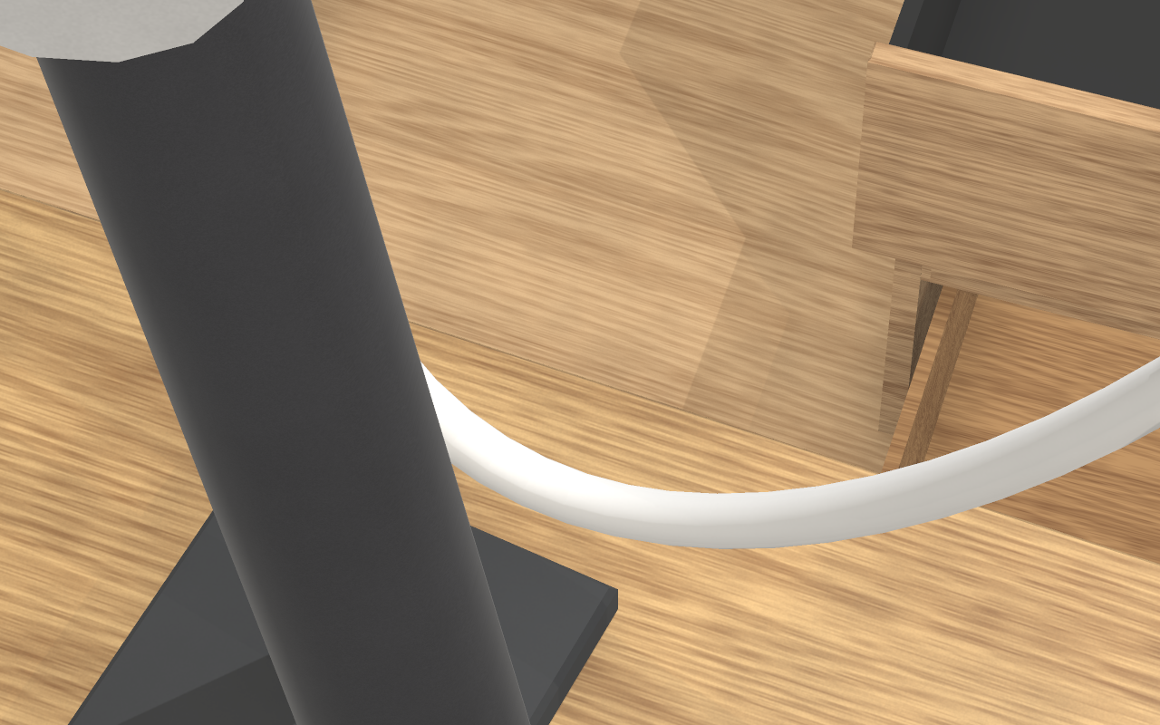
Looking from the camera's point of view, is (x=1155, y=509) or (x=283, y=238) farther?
(x=1155, y=509)

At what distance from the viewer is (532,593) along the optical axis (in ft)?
3.933

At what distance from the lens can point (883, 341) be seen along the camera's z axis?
2.377 meters

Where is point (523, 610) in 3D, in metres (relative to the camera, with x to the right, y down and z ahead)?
(-0.016, 0.071, 1.196)

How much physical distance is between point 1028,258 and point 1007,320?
0.561 m

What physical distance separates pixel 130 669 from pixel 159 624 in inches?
0.65

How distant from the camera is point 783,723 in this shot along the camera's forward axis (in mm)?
1191

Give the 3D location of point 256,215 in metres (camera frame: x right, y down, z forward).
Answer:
(-0.051, -0.023, 0.650)

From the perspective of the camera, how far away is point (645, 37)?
98.77 inches

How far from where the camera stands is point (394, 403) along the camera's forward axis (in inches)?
27.78

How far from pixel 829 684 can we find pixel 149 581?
20.1cm

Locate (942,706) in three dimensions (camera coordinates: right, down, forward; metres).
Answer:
(0.104, 0.099, 1.194)

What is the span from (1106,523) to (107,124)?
1695 mm

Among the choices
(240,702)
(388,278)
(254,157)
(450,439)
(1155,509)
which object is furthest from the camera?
(1155,509)

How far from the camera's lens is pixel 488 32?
98.88 inches

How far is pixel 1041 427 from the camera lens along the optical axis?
93.2 cm

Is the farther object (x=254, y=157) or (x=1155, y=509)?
(x=1155, y=509)

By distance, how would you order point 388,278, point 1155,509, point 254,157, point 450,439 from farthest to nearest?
point 1155,509
point 450,439
point 388,278
point 254,157

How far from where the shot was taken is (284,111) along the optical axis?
63.9 cm

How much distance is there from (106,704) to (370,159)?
4.250 feet

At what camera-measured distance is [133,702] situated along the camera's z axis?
3.865 feet

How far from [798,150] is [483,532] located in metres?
1.268

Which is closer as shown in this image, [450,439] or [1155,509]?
[450,439]
